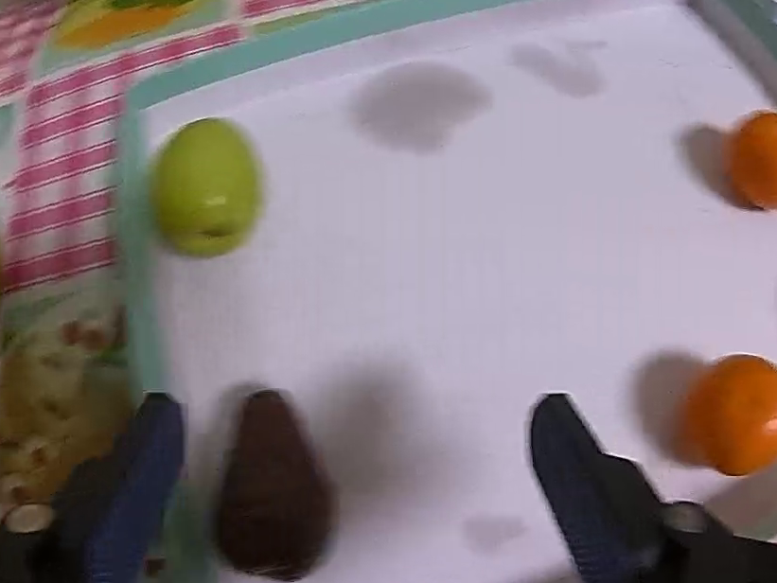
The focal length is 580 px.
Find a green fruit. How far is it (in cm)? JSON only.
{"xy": [204, 179], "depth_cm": 18.0}
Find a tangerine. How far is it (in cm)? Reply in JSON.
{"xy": [772, 158], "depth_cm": 17.0}
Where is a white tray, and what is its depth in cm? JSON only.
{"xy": [499, 213], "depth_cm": 20.3}
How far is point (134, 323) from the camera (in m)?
0.17
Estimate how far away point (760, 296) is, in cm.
17.4
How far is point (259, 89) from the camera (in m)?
0.24
